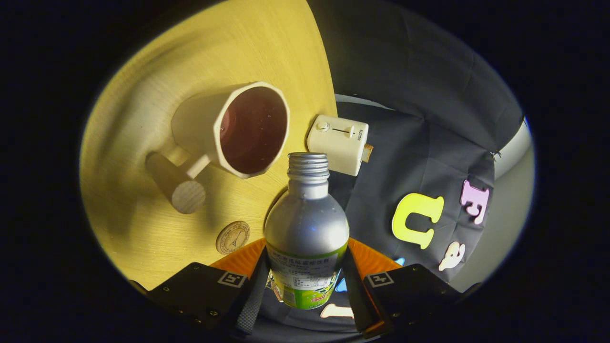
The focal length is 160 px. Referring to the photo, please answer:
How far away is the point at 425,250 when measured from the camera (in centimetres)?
56.3

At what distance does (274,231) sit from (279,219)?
0.41 inches

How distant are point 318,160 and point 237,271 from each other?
3.99 inches

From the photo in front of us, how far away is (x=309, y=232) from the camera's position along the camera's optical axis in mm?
89

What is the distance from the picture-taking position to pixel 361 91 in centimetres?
67.2

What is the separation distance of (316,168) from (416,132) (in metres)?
0.924

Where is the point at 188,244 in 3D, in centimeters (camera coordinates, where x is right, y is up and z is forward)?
(-17.6, -11.2, 15.9)

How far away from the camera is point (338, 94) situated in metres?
0.772

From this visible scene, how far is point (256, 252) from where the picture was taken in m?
0.108

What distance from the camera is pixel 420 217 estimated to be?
2.055ft

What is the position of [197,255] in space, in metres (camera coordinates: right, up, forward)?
(-0.180, -0.145, 0.174)

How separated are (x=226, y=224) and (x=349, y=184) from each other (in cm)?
61.9

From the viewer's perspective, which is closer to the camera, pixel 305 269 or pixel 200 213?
pixel 305 269

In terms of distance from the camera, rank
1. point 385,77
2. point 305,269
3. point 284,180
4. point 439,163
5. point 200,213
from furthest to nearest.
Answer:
point 439,163, point 385,77, point 284,180, point 200,213, point 305,269

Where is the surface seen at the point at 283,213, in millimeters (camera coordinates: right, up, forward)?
(-16, -26, 97)

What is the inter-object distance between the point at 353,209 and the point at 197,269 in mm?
716

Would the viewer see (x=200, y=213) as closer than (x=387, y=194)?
Yes

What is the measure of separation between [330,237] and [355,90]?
854mm

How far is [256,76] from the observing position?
0.181 meters

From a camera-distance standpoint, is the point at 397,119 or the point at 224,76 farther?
the point at 397,119

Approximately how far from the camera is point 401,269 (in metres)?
0.070

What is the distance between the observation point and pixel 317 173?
0.311 ft

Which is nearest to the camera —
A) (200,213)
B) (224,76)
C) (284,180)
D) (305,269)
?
(305,269)
